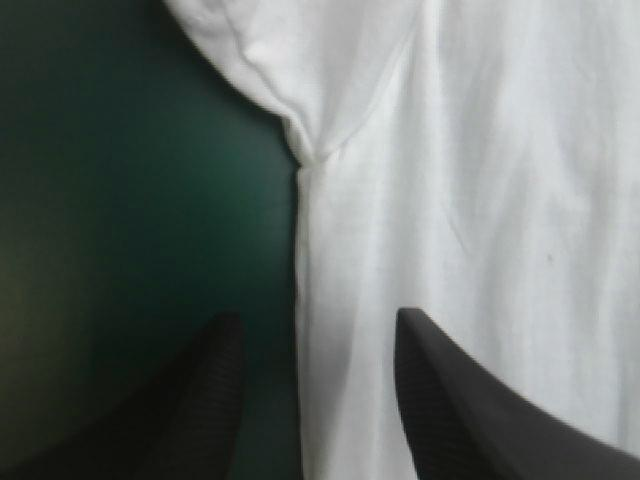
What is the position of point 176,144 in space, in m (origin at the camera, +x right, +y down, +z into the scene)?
(-0.039, -0.020, 0.139)

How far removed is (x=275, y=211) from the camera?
145 mm

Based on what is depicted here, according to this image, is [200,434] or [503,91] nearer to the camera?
[200,434]

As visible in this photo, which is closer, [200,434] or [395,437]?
[200,434]

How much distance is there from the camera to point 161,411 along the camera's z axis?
0.248 ft

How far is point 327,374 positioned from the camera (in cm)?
14.9

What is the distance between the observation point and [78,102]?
0.134m

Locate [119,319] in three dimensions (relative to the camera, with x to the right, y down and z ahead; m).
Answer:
(-0.054, 0.029, 0.138)

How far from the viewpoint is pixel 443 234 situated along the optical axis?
0.509 ft

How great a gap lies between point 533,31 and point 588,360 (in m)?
0.109

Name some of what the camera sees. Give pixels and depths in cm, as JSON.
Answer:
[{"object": "sleeve", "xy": [300, 60], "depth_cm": 14.5}]

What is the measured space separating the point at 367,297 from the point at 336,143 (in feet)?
0.157

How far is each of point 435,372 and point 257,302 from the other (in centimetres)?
6.9

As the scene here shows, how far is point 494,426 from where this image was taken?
70 millimetres

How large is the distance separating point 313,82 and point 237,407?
3.59 inches

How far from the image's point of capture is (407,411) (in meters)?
0.107

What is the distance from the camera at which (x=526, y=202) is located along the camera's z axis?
0.159m
